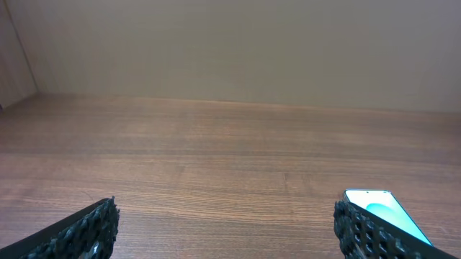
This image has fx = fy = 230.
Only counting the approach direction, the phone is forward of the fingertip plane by one hundred seventy-eight millimetres.
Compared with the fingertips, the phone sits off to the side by two hundred six millimetres to the right.
